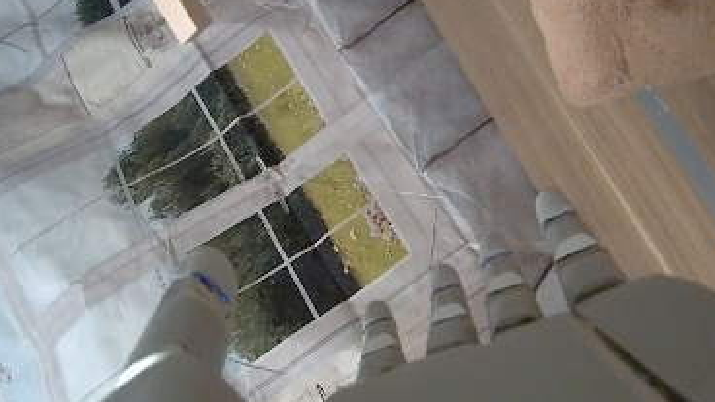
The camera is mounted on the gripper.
Find the distance between the point at <566, 109> and the camera. Answer in cm. Reply in plain English.
Answer: It's 34.8 centimetres away.
Give me the depth of the point at <352, 243>. Answer in cm. Reply in plain English.
Answer: The depth is 51.1 centimetres.
How far into the scene is the point at <467, 94>, counting from the camera in cm? Reply in plain English.
Answer: About 54.3 centimetres from the camera.
I'm wondering how far the point at <566, 109> is from the point at <53, 187>. Answer in cm. Reply in plain English.
Answer: It comes to 60.5 centimetres.
how far is the point at <486, 183> from the point at <109, 338> in real life
Answer in cm. Reply in plain English.
Answer: Around 46.3 centimetres.
Compute the depth of the point at <53, 187> in camera coordinates. Answer in cm. Reply in plain English.
Answer: The camera is 58.2 centimetres from the point at <53, 187>.
